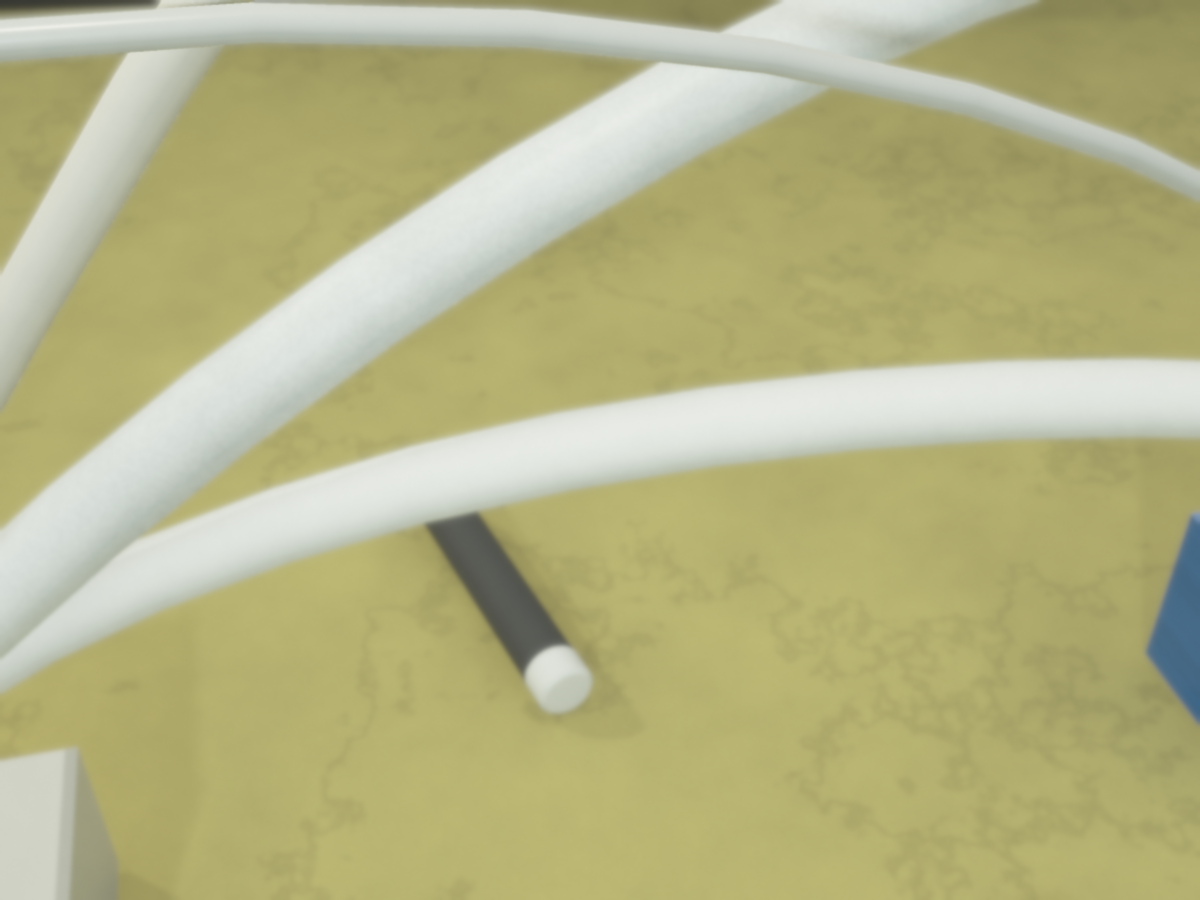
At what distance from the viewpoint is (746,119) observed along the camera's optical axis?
19.8 centimetres

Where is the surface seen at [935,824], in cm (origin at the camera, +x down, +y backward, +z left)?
(8.3, -31.6, -7.4)

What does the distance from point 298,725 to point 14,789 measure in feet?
0.255

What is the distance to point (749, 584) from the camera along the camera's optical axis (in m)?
0.377

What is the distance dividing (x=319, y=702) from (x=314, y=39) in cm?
25.4

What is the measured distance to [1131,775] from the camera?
32.7cm

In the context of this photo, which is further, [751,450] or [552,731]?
[552,731]

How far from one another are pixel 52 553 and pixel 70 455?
23.4 cm

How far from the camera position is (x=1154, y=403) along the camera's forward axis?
204 mm

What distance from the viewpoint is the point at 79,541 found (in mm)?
202

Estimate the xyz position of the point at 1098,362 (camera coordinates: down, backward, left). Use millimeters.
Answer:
(-13, -207, -72)

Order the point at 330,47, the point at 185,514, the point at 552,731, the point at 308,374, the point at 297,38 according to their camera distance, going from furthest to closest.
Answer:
the point at 330,47 → the point at 185,514 → the point at 552,731 → the point at 308,374 → the point at 297,38

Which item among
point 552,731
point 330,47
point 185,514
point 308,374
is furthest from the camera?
point 330,47

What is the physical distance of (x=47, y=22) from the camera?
0.355ft

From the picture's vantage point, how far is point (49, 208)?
129mm

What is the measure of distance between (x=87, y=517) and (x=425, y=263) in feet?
0.198

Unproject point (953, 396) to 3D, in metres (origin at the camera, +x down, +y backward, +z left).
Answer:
(-0.008, -0.202, -0.050)

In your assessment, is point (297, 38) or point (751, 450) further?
point (751, 450)

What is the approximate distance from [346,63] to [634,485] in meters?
0.326

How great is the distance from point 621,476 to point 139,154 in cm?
9.7

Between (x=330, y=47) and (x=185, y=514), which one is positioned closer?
(x=185, y=514)

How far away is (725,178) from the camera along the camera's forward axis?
1.829 ft

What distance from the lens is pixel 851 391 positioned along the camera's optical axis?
20.3 centimetres
